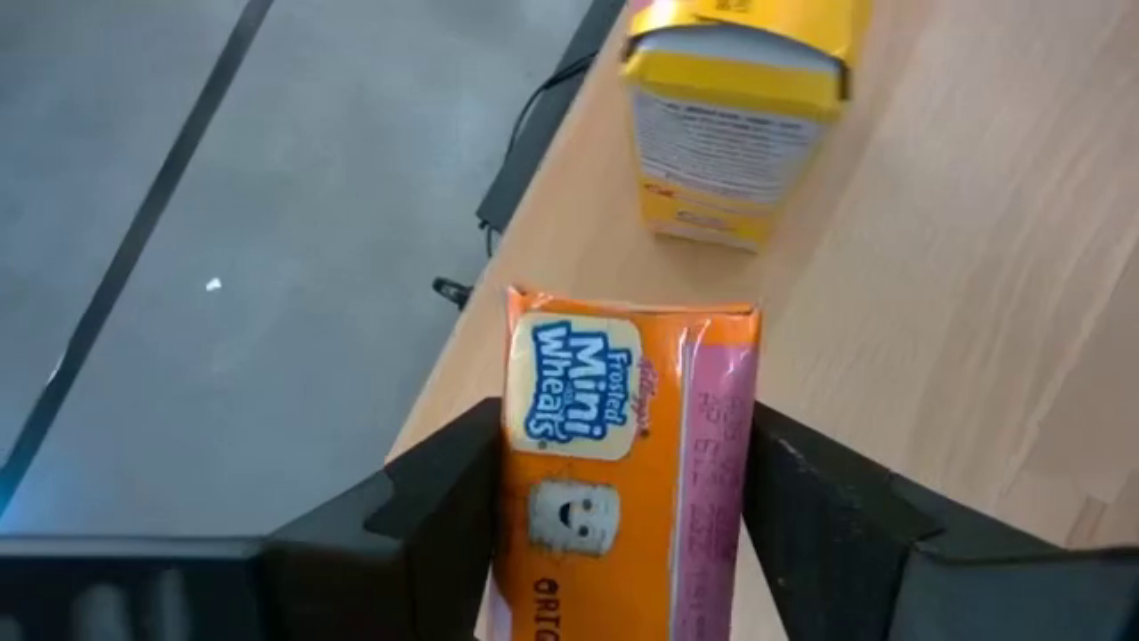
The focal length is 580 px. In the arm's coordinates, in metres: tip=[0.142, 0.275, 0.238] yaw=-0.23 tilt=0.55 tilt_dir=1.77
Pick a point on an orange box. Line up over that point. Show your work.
Orange box: pixel (630, 376)
Where the gripper would land: (626, 426)
Error right in the picture ≈ 0.004 m
Error up in the picture ≈ 0.007 m
Picture right, in the arm's axes = (cos(yaw), sin(yaw)) = (cos(-0.23), sin(-0.23)) = (0.974, -0.228)
Picture up, in the arm's axes = (-sin(yaw), cos(yaw)) = (0.228, 0.974)
Move = error right × picture right + error up × picture up = 0.004 × (0.974, -0.228) + 0.007 × (0.228, 0.974) = (0.005, 0.006) m
New position = tip + move = (0.142, 0.275) + (0.005, 0.006) = (0.147, 0.281) m
Distance to move = √(0.005² + 0.006²) = 0.008 m
Lined up already (within 0.02 m)? 0.008 < 0.02, so yes
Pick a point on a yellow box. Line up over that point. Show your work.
Yellow box: pixel (737, 68)
Where the gripper would land: (626, 426)
Error right in the picture ≈ 0.022 m
Error up in the picture ≈ 0.059 m
Picture right, in the arm's axes = (cos(yaw), sin(yaw)) = (cos(-0.23), sin(-0.23)) = (0.974, -0.228)
Picture up, in the arm's axes = (-sin(yaw), cos(yaw)) = (0.228, 0.974)
Move = error right × picture right + error up × picture up = 0.022 × (0.974, -0.228) + 0.059 × (0.228, 0.974) = (0.035, 0.052) m
New position = tip + move = (0.142, 0.275) + (0.035, 0.052) = (0.177, 0.327) m
Distance to move = √(0.035² + 0.052²) = 0.063 m
Lined up already (within 0.02 m)? 0.063 ≥ 0.02, so no
